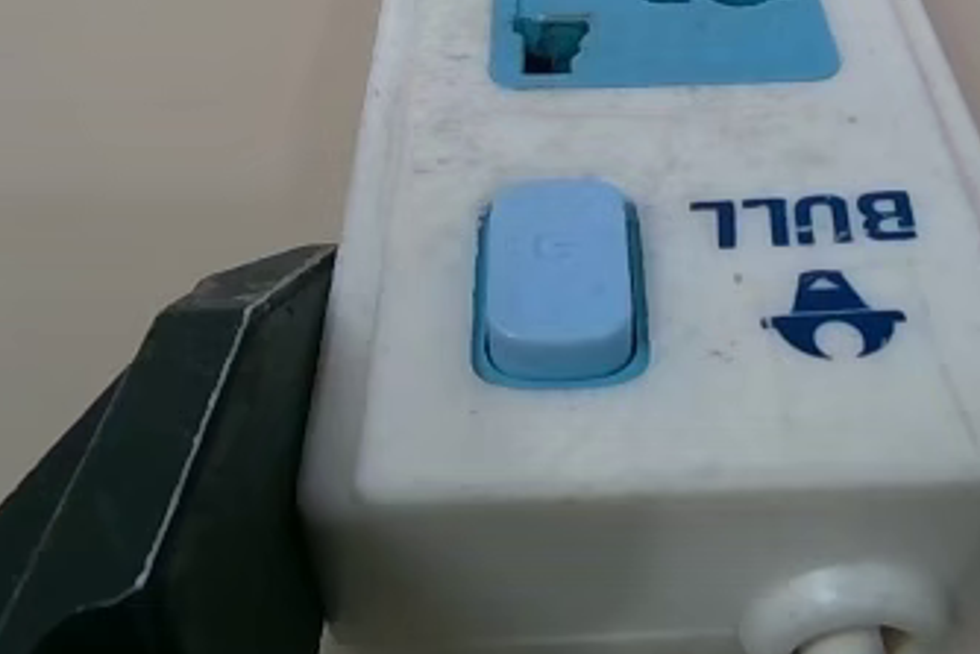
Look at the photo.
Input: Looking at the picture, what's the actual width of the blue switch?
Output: 0.011 metres.
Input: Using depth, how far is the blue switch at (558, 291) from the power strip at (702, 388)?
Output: 0.012 metres.
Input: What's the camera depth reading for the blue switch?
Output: 0.082 metres.
